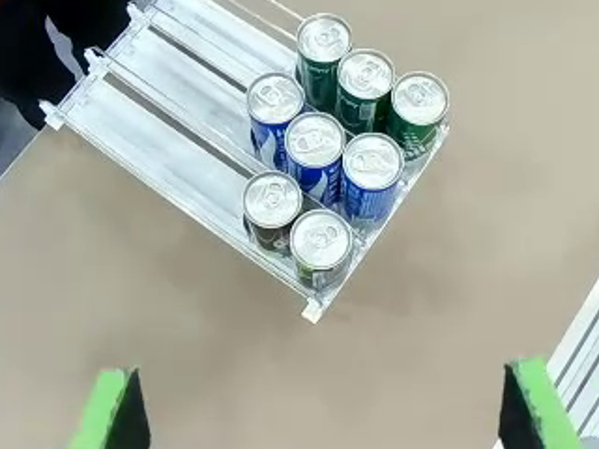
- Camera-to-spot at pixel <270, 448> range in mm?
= 639
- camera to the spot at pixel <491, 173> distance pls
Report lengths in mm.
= 703
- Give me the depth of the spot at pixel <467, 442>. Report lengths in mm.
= 633
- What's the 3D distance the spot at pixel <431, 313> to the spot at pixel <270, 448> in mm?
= 209
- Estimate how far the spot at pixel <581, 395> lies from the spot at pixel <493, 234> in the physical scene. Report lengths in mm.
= 261
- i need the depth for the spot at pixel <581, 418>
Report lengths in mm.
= 758
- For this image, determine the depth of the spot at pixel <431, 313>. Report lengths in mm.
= 668
